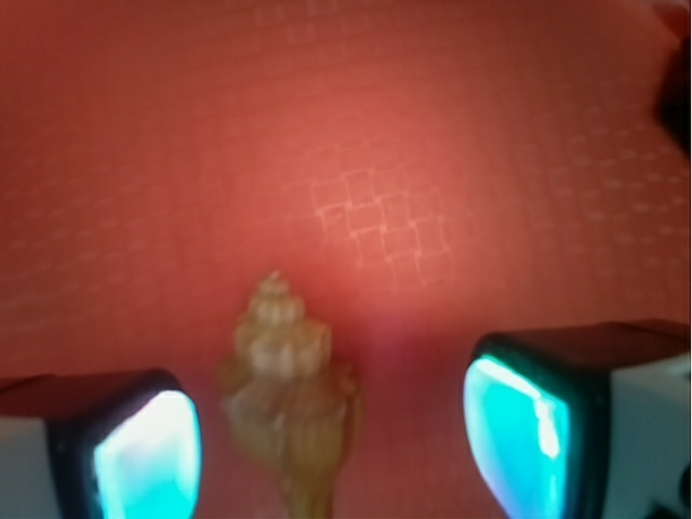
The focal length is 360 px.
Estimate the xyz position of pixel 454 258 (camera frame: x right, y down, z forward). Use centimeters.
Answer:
(3.8, -0.2, 10.8)

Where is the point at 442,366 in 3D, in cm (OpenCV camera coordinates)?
(3.4, 3.0, 10.6)

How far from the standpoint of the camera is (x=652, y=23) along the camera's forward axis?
0.364 feet

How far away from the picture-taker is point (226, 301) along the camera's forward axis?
4.17 inches

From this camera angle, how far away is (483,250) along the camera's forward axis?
0.108 metres

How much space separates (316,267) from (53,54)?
4.44 inches

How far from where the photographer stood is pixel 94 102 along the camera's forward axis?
0.351 feet

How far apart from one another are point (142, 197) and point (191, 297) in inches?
1.34

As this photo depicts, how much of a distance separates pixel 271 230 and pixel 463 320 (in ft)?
0.209

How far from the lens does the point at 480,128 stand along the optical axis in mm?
108

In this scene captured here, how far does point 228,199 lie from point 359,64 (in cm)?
5.8

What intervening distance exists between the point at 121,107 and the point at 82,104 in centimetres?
1.4

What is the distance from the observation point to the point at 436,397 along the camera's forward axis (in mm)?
106

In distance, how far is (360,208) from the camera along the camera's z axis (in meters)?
0.108

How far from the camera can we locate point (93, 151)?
106 mm

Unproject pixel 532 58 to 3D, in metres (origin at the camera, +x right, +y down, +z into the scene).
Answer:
(0.066, -0.067, 0.110)

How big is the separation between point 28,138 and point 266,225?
8.3 centimetres

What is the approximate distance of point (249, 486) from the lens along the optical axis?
0.341ft
